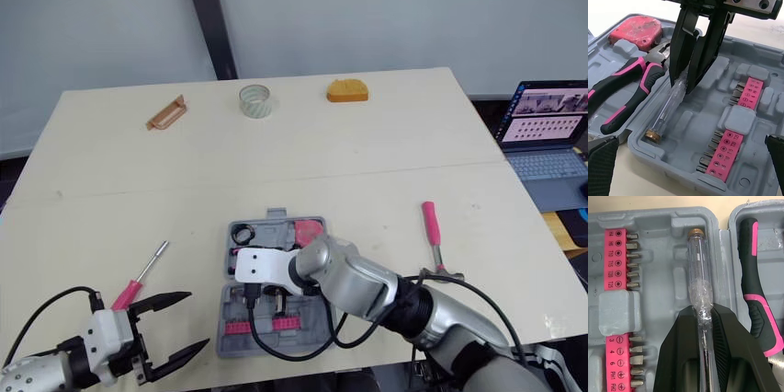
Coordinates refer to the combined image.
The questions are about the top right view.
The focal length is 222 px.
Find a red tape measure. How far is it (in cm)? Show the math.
Pixel: (635, 30)
Edge pixels: (617, 26), (661, 37)
Apparent size = √((661 - 617)² + (37 - 26)²) = 45 px
Physical size ≈ 5.8 cm
Distance from the camera = focal length · physical size / apparent size = 222 · 5.8 / 45 = 28.6 cm
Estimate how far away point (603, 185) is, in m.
0.083
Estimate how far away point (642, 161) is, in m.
0.172
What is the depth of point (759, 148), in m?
0.187
